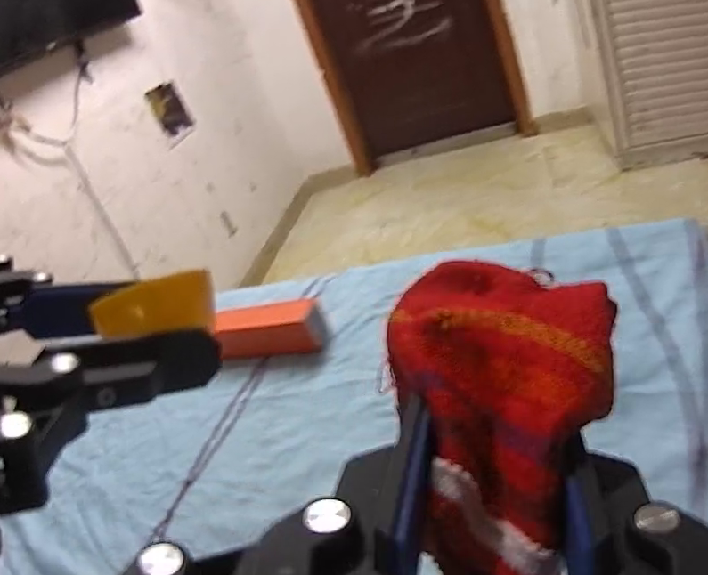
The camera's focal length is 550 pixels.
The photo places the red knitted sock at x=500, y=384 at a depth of 10.6cm.
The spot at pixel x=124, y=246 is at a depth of 153.6cm.
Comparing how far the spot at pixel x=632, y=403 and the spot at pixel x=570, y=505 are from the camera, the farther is the spot at pixel x=632, y=403.
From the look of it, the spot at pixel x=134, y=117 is 165.0cm from the camera.
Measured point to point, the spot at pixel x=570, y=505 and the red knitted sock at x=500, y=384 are 3.2cm apart.
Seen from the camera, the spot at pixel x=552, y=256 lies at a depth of 30.9cm.
